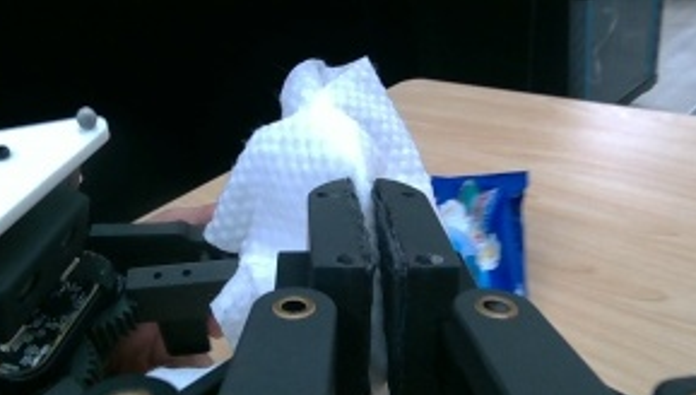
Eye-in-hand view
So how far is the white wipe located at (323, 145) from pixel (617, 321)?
About 0.264 m.
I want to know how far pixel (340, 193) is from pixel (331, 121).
About 0.025 m.
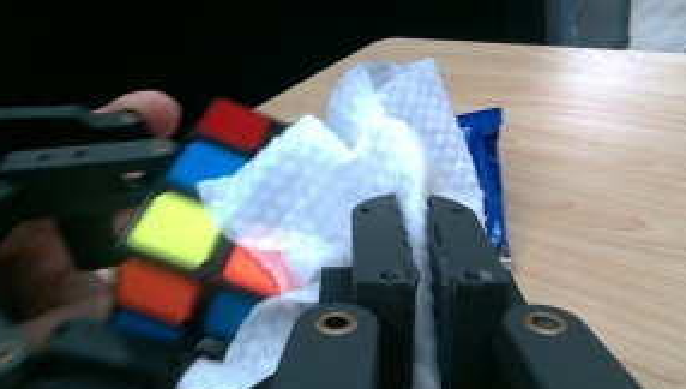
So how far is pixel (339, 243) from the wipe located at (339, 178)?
About 0.013 m.
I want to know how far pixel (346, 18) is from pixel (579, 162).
About 1.205 m.
